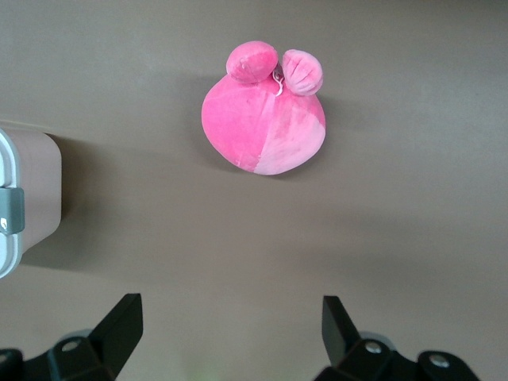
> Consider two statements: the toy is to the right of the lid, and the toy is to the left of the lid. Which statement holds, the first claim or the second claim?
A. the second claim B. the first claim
B.
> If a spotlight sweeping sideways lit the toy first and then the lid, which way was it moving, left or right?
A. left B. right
A.
